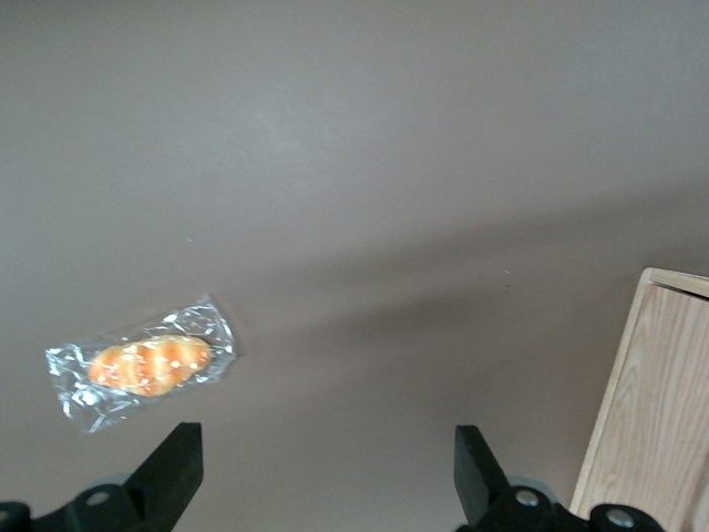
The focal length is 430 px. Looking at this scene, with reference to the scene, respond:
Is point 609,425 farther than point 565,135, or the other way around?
point 609,425

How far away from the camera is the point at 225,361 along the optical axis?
0.471 metres

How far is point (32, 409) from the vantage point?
19.14 inches

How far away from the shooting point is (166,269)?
464 millimetres

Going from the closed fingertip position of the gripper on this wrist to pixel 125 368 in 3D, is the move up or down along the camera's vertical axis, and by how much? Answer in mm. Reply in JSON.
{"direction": "down", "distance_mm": 48}

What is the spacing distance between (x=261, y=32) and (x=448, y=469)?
1.744 feet

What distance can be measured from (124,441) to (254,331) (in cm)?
20.4

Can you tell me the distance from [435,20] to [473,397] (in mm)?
413

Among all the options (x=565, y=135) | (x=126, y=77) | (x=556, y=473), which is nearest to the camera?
(x=126, y=77)

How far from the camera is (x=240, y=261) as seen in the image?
0.465 meters

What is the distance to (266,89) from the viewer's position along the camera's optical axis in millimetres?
434

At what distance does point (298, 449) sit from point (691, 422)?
0.400 meters

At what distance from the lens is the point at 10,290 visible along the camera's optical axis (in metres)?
0.461

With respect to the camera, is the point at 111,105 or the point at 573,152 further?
the point at 573,152

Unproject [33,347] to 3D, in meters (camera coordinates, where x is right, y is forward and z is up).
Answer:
(-0.359, 0.473, -0.083)

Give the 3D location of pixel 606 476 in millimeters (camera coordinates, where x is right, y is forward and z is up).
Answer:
(283, 485, -232)

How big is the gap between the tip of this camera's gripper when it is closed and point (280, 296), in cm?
32.0

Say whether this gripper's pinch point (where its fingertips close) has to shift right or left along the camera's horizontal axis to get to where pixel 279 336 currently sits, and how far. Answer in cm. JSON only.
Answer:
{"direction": "left", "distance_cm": 7.5}

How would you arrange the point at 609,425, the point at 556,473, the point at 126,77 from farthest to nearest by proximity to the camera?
the point at 556,473
the point at 609,425
the point at 126,77

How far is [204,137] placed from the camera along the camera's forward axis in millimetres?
440

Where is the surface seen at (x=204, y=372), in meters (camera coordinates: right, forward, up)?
(-0.168, 0.469, -0.110)

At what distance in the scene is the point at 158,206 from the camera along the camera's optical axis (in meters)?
0.451

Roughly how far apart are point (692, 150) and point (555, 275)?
0.197 meters

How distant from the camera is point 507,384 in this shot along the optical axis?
506 millimetres

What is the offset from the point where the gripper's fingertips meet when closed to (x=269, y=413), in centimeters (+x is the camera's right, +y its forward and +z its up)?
(-9.0, 33.6, -11.3)

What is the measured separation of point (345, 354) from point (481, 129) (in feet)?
0.939
